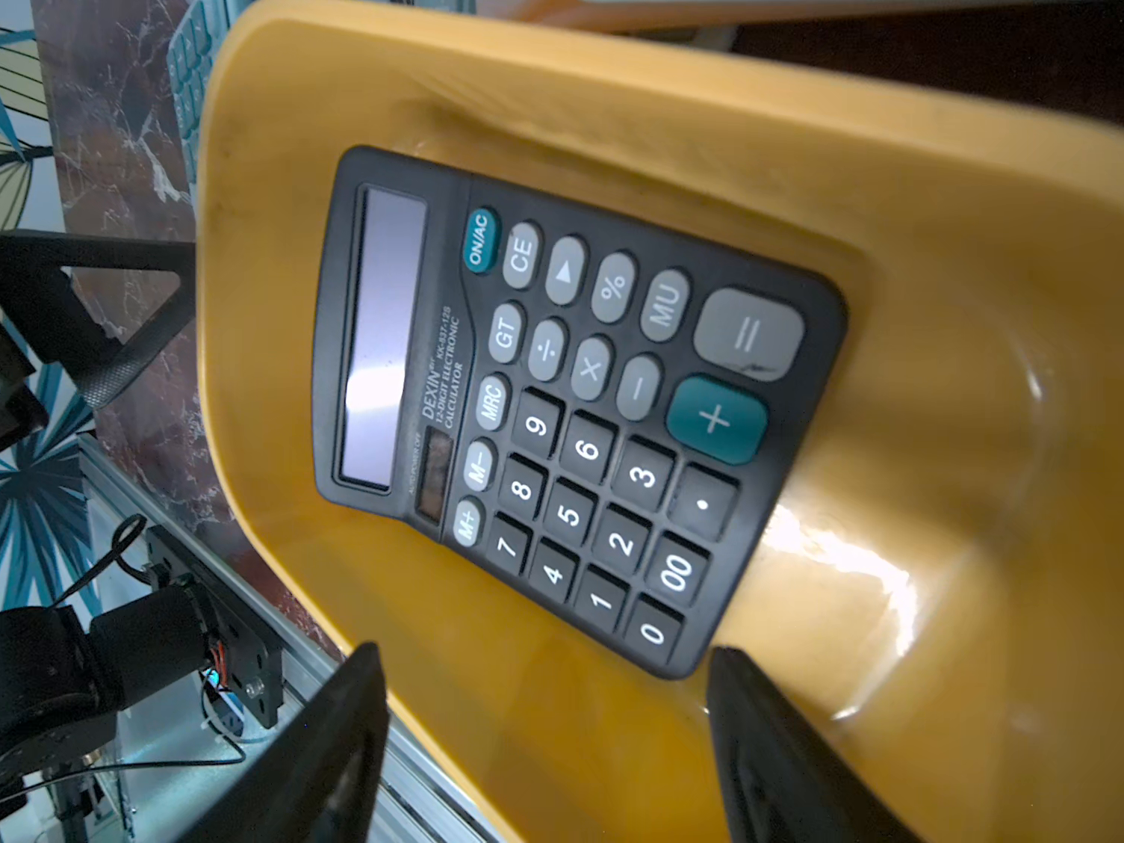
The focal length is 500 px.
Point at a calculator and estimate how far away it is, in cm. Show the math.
Position in the image: (572, 368)
Edge pixels: (314, 343), (781, 488)
Span in pixels = sqrt((781 - 314)**2 + (488 - 343)**2) = 489 px
Actual span ~ 14.8 cm
Distance = focal length * actual span / span in pixels = 500 * 14.8 / 489 = 15.1 cm
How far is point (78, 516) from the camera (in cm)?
57.5
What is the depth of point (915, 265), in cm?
10.9
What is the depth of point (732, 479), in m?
0.128
